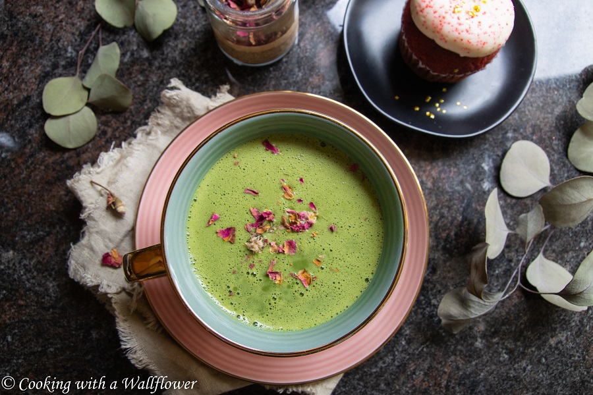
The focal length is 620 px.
What distance separates the teacup handle at (144, 264) from the camera? around 29.0 centimetres
How far is the teal interior of cup at (186, 268) from me, looking through this camera? around 30.5 centimetres
Please estimate how far the green matcha latte at (285, 233) lies from the green eucalyptus leaf at (495, 226). around 11.5 centimetres
How far from the camera would you say the green matcha latte at (285, 233) is? around 30.6 centimetres
